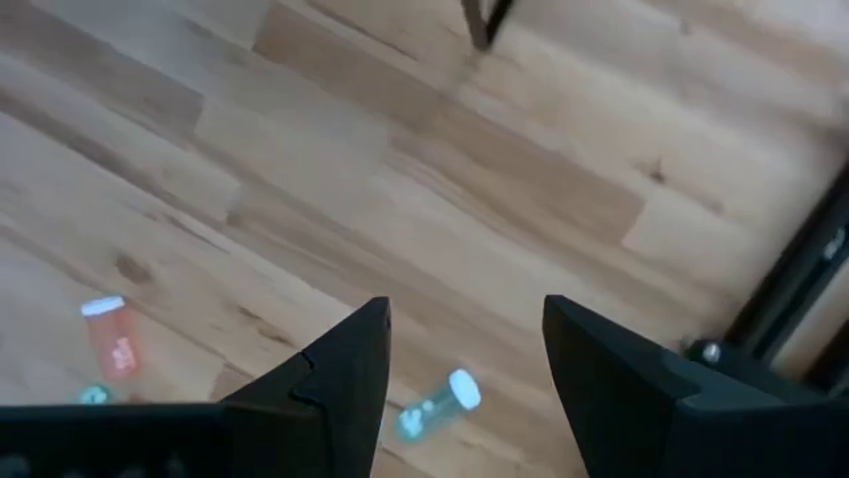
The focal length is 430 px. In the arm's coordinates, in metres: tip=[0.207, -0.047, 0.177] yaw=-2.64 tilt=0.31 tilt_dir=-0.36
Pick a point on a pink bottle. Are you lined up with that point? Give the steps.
Pink bottle: pixel (108, 314)
Spot straight below the gripper: (507, 233)
Error right in the image ≈ -0.320 m
Error up in the image ≈ -0.071 m
Image right, in the arm's axes = (cos(yaw), sin(yaw)) = (cos(-2.64), sin(-2.64)) = (-0.877, -0.481)
Image up, in the arm's axes = (-sin(yaw), cos(yaw)) = (0.481, -0.877)
Move = error right × image right + error up × image up = -0.320 × (-0.877, -0.481) + (-0.071) × (0.481, -0.877) = (0.246, 0.216) m
Target = tip + move = (0.207, -0.047) + (0.246, 0.216) = (0.453, 0.169) m
Length of the move = √(0.246² + 0.216²) = 0.327 m
Lined up (within 0.02 m)? 0.327 ≥ 0.02, so no
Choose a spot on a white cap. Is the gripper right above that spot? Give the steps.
White cap: pixel (460, 380)
Spot straight below the gripper: (507, 233)
Error right in the image ≈ -0.032 m
Error up in the image ≈ -0.108 m
Image right, in the arm's axes = (cos(yaw), sin(yaw)) = (cos(-2.64), sin(-2.64)) = (-0.877, -0.481)
Image up, in the arm's axes = (-sin(yaw), cos(yaw)) = (0.481, -0.877)
Move = error right × image right + error up × image up = -0.032 × (-0.877, -0.481) + (-0.108) × (0.481, -0.877) = (-0.024, 0.110) m
Target = tip + move = (0.207, -0.047) + (-0.024, 0.110) = (0.183, 0.063) m
Length of the move = √((-0.024)² + 0.110²) = 0.113 m
Lined up (within 0.02 m)? 0.113 ≥ 0.02, so no
